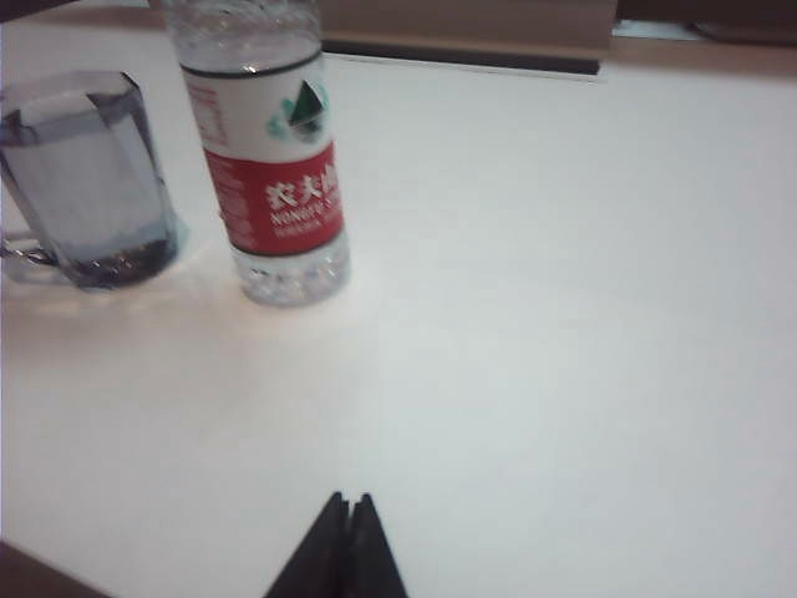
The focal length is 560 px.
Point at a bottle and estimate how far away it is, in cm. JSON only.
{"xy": [247, 52], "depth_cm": 22.1}
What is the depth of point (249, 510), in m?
0.21
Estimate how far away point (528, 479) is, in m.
0.22
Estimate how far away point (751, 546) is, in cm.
19.4
